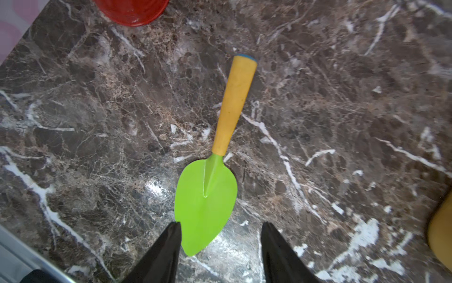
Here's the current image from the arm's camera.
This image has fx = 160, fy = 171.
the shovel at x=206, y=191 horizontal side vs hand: Left.
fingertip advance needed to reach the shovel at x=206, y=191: 0.08 metres.
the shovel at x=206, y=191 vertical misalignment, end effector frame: Down by 0.05 metres.
